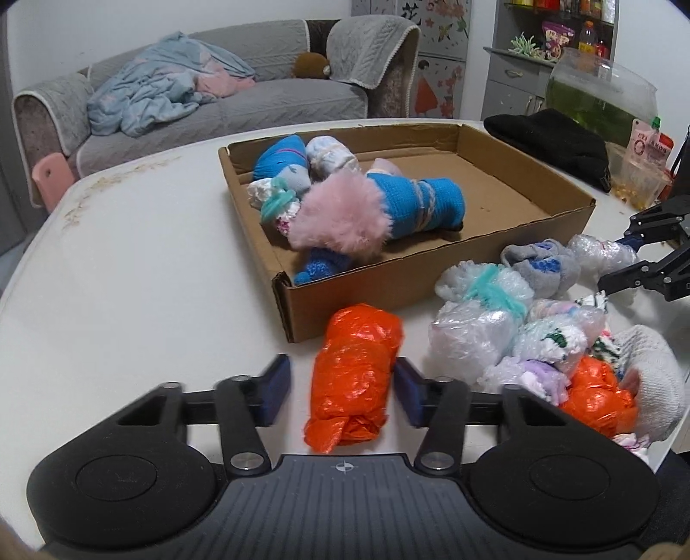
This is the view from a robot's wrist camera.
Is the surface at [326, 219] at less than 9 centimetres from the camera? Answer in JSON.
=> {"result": false}
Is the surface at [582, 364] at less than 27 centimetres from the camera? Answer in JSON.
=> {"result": true}
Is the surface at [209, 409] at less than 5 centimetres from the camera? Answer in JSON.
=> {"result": false}
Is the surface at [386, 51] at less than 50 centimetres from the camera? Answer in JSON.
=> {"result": false}
